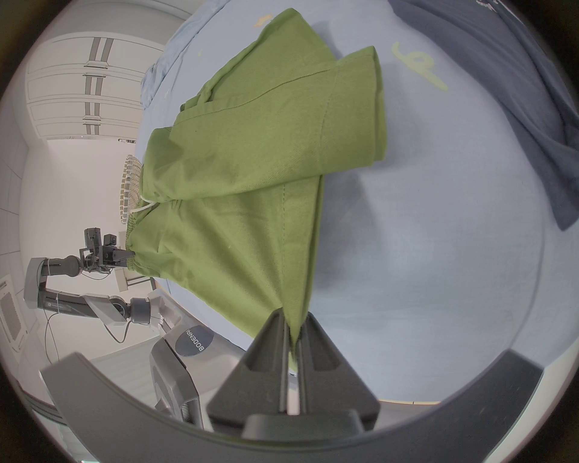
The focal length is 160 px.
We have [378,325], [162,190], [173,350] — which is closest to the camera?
[378,325]

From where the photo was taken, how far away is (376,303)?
8.1cm

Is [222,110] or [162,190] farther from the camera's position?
[162,190]

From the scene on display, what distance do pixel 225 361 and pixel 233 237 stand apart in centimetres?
20.2

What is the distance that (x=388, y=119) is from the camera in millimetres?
66

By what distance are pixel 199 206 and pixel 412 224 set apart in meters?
0.174

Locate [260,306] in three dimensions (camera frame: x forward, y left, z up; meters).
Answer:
(0.112, 0.022, -0.057)

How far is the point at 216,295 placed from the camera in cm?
14.8

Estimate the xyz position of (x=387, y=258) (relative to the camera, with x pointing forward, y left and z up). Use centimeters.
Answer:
(7.6, -5.3, -1.5)

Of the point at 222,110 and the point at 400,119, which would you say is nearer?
the point at 400,119

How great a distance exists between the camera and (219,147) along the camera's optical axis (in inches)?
4.70

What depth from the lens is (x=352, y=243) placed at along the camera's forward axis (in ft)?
0.281

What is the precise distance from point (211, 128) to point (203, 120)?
0.026 metres

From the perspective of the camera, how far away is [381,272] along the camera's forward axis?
78 mm

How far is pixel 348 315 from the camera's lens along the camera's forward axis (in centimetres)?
9.1

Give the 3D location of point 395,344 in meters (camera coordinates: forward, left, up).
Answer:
(0.075, -0.069, -0.073)

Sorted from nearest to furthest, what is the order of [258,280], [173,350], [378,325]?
[378,325] → [258,280] → [173,350]

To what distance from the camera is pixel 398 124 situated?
64mm

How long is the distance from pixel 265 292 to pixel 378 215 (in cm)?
9.1

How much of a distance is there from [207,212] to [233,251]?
4.7cm

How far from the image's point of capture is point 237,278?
0.121 metres

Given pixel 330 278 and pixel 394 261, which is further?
pixel 330 278

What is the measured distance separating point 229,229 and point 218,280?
5.5cm
